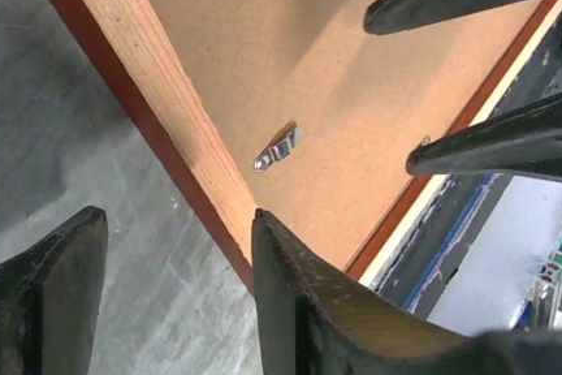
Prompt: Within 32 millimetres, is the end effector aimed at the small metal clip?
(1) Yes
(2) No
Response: 2

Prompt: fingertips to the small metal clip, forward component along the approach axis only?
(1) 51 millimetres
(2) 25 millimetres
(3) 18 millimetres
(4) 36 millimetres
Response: 1

